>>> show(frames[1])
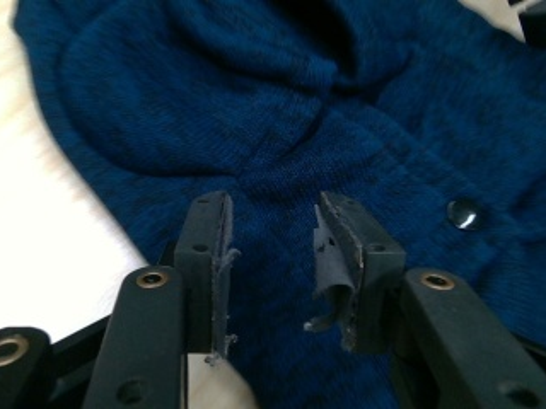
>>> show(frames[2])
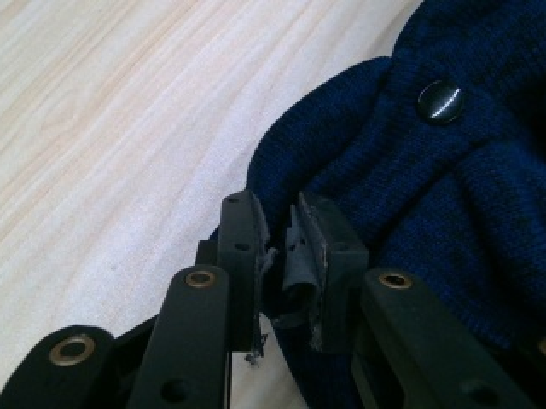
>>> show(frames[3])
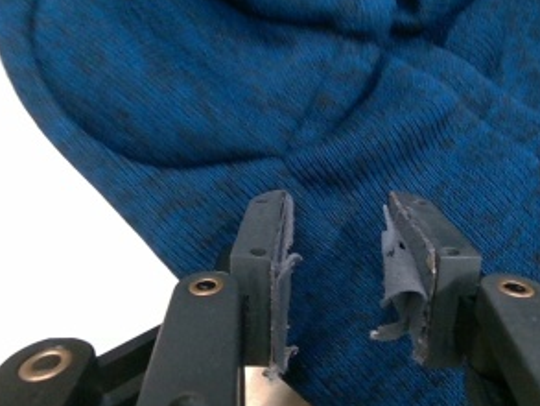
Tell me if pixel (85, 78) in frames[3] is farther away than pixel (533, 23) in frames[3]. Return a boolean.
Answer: false
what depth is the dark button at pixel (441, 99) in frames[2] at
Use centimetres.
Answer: 9.3 centimetres
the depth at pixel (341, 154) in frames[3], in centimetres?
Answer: 10.0 centimetres
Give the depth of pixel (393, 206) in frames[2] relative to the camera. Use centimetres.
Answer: 9.3 centimetres
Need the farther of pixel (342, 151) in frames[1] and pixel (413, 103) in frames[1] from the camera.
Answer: pixel (413, 103) in frames[1]
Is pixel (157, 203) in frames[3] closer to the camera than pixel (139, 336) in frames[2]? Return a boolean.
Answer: false
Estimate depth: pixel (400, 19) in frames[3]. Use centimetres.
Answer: 11.9 centimetres
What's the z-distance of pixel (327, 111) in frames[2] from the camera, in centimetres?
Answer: 9.9 centimetres
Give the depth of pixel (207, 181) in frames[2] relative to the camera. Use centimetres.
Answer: 13.8 centimetres
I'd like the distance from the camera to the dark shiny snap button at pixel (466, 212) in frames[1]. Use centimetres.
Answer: 13.6 centimetres
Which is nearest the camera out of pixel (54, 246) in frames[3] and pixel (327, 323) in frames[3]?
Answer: pixel (327, 323) in frames[3]
